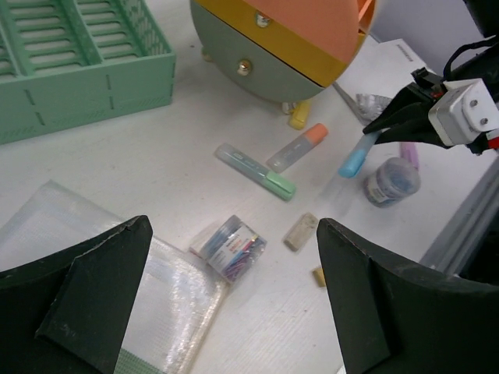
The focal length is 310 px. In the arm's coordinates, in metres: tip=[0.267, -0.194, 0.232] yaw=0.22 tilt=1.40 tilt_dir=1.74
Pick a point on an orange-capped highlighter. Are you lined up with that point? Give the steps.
Orange-capped highlighter: at (313, 136)
Spot straight below the gripper: (183, 298)
Gap right in the picture ≈ 0.168 m
Gap up in the picture ≈ 0.239 m
Picture right, in the arm's axes = (cos(yaw), sin(yaw)) = (cos(0.22), sin(0.22)) = (0.976, 0.218)
Picture up, in the arm's axes = (-sin(yaw), cos(yaw)) = (-0.218, 0.976)
Move = gap right * picture right + gap up * picture up = 0.168 * (0.976, 0.218) + 0.239 * (-0.218, 0.976) = (0.112, 0.270) m
Target = tip + move = (0.267, -0.194) + (0.112, 0.270) = (0.379, 0.076) m
Length of the move = sqrt(0.112^2 + 0.270^2) = 0.292 m
Lined up (within 0.02 m)? 0.292 >= 0.02, so no
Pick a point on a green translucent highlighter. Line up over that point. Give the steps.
Green translucent highlighter: at (277, 185)
Spot straight below the gripper: (183, 298)
Gap right in the picture ≈ 0.109 m
Gap up in the picture ≈ 0.149 m
Picture right, in the arm's axes = (cos(yaw), sin(yaw)) = (cos(0.22), sin(0.22)) = (0.976, 0.218)
Picture up, in the arm's axes = (-sin(yaw), cos(yaw)) = (-0.218, 0.976)
Move = gap right * picture right + gap up * picture up = 0.109 * (0.976, 0.218) + 0.149 * (-0.218, 0.976) = (0.074, 0.169) m
Target = tip + move = (0.267, -0.194) + (0.074, 0.169) = (0.341, -0.025) m
Length of the move = sqrt(0.074^2 + 0.169^2) = 0.184 m
Lined up before moving (within 0.02 m)? 0.184 >= 0.02, so no
